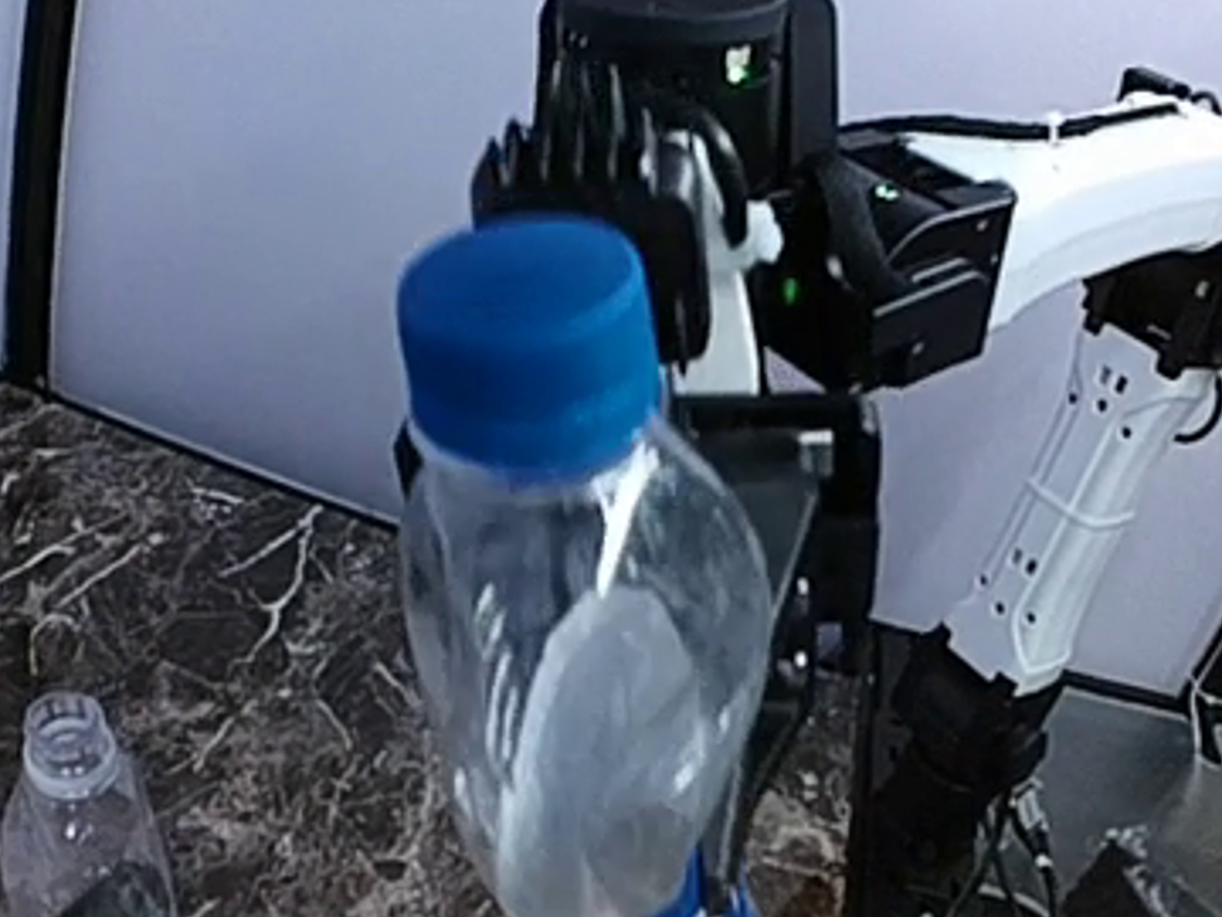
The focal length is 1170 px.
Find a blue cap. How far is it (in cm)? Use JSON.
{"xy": [521, 314], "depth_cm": 11.4}
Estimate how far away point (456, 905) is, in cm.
53.5
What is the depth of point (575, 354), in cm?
11.4
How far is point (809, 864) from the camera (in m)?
0.610
